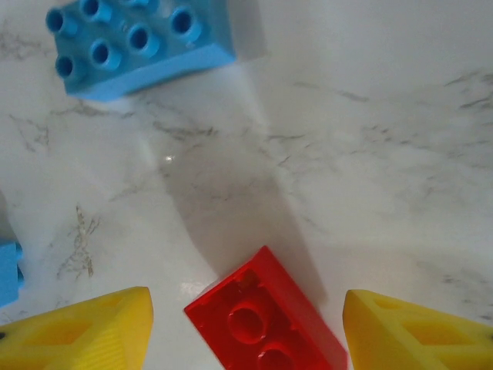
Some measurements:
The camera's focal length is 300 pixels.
The blue brick at column 120, row 46 - right of the hand or not? nope
find the forward offset of the blue brick at column 120, row 46 from the fingertips along the gripper's pointing direction
Tell me briefly. 42 mm forward.
which direction should the robot hand go, and how much, to face the red lego straight on
Tell me briefly. About 3 mm right and 9 mm down.
